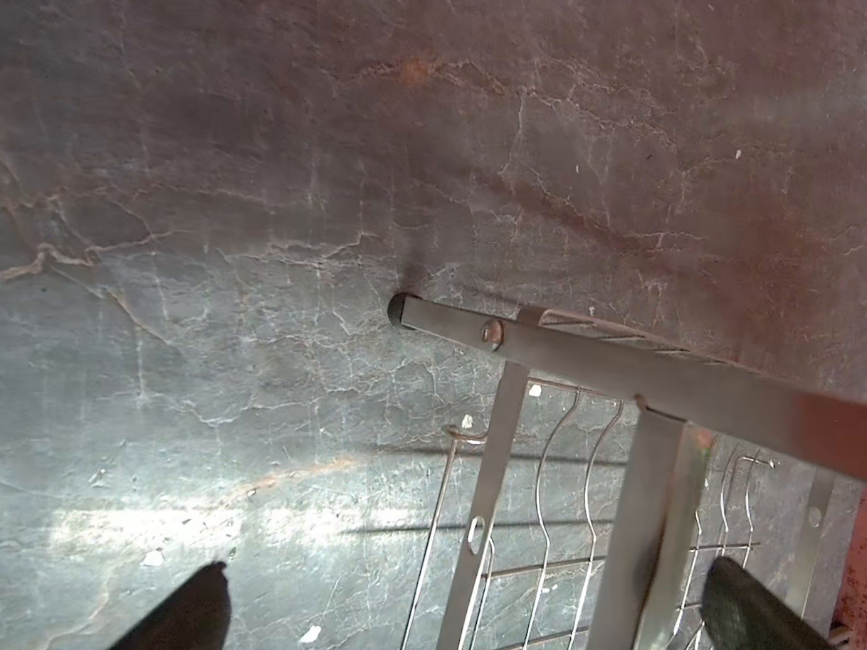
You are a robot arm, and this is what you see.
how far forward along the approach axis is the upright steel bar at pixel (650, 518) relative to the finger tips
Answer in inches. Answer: about 0.5 inches
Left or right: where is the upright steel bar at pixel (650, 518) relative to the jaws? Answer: right
